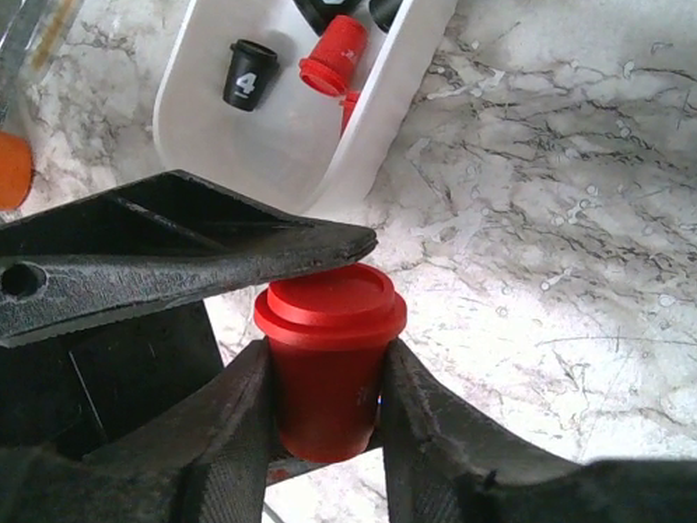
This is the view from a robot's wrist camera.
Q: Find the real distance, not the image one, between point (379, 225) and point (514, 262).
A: 3.5 inches
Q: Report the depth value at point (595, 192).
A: 11.4 inches
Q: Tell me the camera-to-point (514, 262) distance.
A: 12.1 inches
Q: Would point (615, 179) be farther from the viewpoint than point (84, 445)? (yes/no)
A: Yes
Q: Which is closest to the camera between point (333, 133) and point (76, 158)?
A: Point (333, 133)
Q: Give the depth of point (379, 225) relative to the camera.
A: 13.9 inches
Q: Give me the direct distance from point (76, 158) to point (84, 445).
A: 17.7 inches
